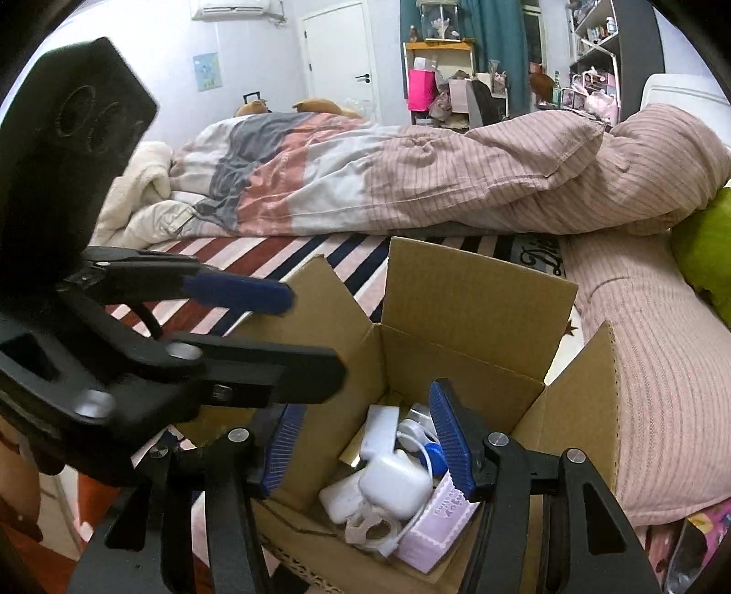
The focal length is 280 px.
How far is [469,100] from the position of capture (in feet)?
4.374

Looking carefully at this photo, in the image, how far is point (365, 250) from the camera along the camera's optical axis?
19.45 inches

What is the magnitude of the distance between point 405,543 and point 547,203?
47.5 centimetres

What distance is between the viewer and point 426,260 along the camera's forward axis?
17.8cm

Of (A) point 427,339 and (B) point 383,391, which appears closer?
(A) point 427,339

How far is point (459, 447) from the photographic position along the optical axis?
7.8 centimetres

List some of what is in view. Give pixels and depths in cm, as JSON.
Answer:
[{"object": "small purple box", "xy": [439, 526], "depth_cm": 15.6}, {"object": "white charger", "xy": [395, 485], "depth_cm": 17.9}, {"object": "white plug block", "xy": [382, 432], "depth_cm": 22.1}]

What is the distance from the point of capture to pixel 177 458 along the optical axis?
0.213 feet

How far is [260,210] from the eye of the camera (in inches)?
21.85

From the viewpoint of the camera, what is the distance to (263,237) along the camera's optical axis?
1.864ft

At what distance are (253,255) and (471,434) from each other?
1.732 feet

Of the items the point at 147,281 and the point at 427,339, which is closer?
the point at 147,281

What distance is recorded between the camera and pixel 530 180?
1.040 feet

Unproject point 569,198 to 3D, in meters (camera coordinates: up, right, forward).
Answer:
(0.174, 0.313, 0.320)

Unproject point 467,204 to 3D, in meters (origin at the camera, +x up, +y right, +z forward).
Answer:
(0.161, 0.154, 0.383)

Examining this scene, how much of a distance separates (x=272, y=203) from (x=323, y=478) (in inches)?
20.52

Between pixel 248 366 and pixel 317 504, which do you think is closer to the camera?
pixel 248 366

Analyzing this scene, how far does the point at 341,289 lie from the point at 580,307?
34.7cm
